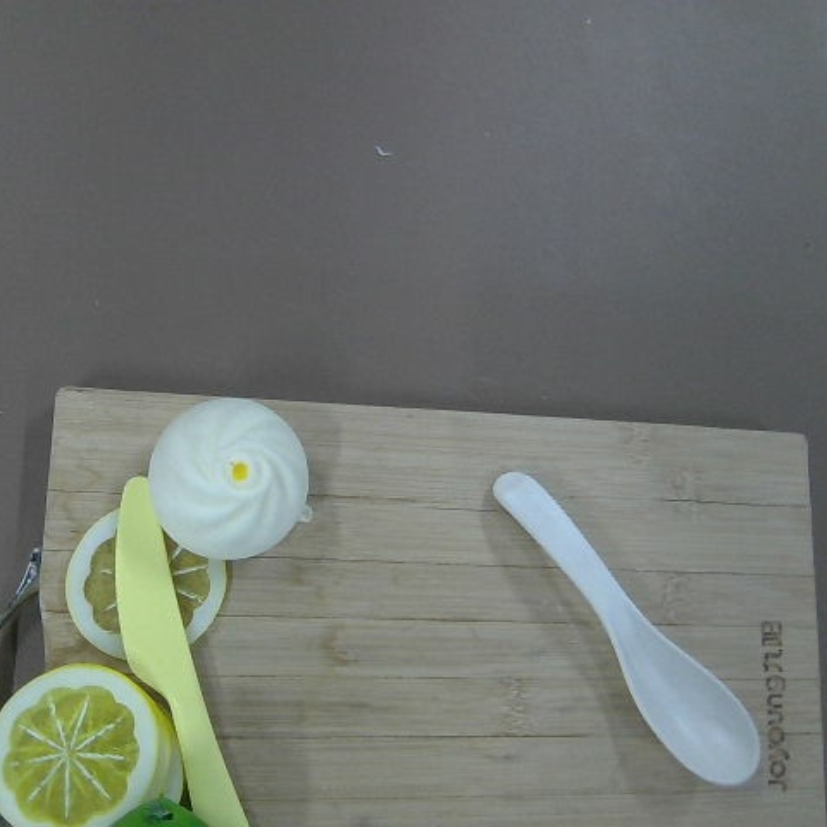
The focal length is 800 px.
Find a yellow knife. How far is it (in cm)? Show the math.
Pixel: (155, 646)
Endpoints: (133, 668), (189, 652)
Span in the image = √((189 - 133)² + (668 - 652)²) = 58 px
Physical span ≈ 2.1 cm
Distance = focal length × physical span / span in the image = 800 × 2.1 / 58 = 29.0 cm
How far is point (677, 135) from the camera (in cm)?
39.5
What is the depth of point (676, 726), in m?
0.320
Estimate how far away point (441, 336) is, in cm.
35.8
